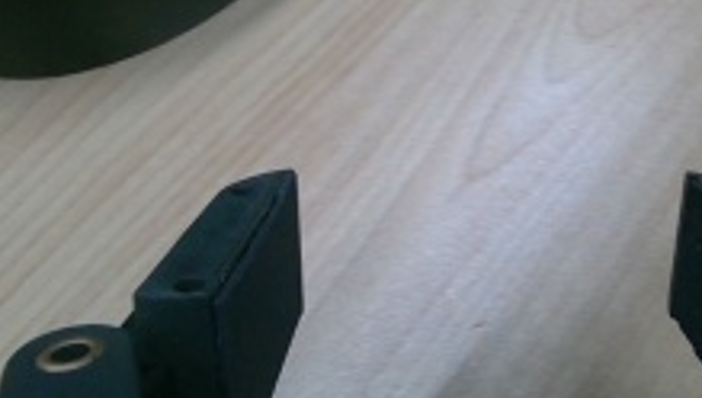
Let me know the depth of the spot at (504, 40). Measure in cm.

16.6 centimeters

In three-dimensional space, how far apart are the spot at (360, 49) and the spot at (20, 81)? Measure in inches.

4.0 inches

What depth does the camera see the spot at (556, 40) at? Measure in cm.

16.2 centimeters

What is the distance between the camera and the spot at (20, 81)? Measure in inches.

8.3 inches

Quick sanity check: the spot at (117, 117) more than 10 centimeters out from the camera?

yes

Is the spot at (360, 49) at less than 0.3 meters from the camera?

yes

